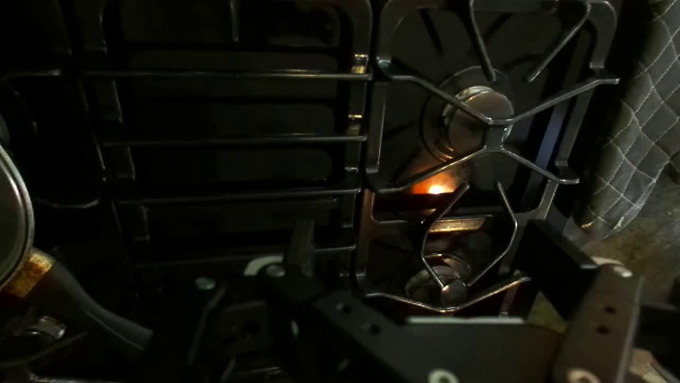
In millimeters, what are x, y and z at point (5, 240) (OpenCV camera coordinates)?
(-216, 30, 250)

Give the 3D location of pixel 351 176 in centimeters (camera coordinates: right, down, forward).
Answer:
(0.9, -1.6, 37.5)

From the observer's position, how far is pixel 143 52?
30.5 cm

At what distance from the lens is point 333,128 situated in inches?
14.36

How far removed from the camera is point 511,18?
0.347 metres

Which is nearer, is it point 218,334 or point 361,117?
point 218,334

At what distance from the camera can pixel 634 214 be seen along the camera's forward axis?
47.8cm

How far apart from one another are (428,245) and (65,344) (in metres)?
0.408

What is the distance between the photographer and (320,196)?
38.3 cm

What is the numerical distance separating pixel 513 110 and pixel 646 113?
0.151 meters

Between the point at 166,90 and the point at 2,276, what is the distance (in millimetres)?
179

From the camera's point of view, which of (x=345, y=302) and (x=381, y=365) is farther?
(x=345, y=302)

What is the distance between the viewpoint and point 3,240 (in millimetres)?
250

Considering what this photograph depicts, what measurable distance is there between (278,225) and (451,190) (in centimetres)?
19.2

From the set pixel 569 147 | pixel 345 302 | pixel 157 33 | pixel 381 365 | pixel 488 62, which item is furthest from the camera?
pixel 569 147

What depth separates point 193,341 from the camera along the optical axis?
8.7 cm

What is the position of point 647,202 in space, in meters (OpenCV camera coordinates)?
(0.402, 0.013, 0.514)

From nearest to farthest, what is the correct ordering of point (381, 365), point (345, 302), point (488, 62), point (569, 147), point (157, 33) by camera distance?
point (381, 365) → point (345, 302) → point (157, 33) → point (488, 62) → point (569, 147)

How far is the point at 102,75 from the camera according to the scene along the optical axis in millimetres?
281

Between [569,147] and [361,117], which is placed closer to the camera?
[361,117]

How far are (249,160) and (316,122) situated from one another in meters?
0.076

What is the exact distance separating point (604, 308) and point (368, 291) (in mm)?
355

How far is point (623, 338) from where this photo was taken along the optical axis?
82 millimetres
